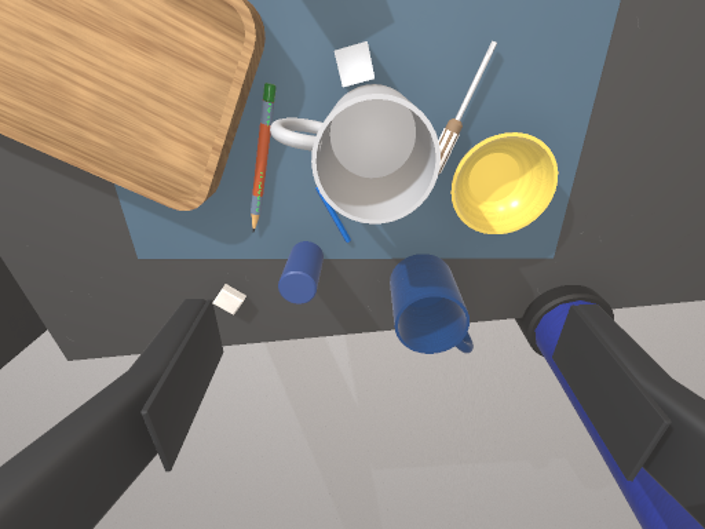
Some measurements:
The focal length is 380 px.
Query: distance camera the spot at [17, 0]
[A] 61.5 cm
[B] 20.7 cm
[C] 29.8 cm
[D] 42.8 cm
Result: [C] 29.8 cm
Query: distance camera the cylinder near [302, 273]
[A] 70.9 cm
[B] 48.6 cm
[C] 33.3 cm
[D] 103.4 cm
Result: [C] 33.3 cm
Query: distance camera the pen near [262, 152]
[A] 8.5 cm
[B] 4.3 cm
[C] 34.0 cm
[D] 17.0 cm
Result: [C] 34.0 cm
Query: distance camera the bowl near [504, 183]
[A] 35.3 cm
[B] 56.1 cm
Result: [A] 35.3 cm
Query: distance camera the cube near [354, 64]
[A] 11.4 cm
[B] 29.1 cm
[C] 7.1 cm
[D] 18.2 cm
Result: [B] 29.1 cm
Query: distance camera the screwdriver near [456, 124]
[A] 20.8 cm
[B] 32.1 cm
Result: [B] 32.1 cm
